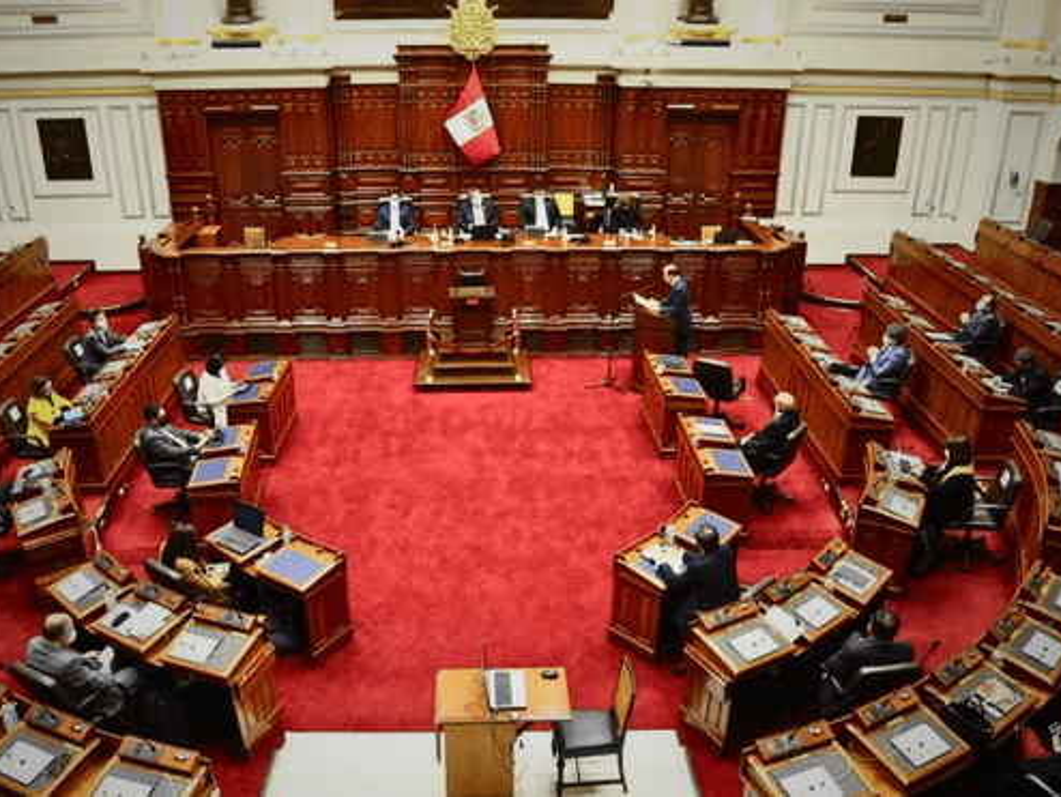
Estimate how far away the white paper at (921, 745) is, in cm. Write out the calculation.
Endpoints: (890, 739), (952, 748)
Actual size ≈ 34.7 cm
Apparent size = √((952 - 890)² + (748 - 739)²) = 63 px
Focal length ≈ 950 px
Distance = focal length × actual size / apparent size = 950 × 34.7 / 63 = 523.3 cm
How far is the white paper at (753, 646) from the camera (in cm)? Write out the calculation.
Endpoints: (728, 642), (779, 645)
Actual size ≈ 33.0 cm
Apparent size = √((779 - 728)² + (645 - 642)²) = 51 px
Distance = focal length × actual size / apparent size = 950 × 33.0 / 51 = 614.7 cm
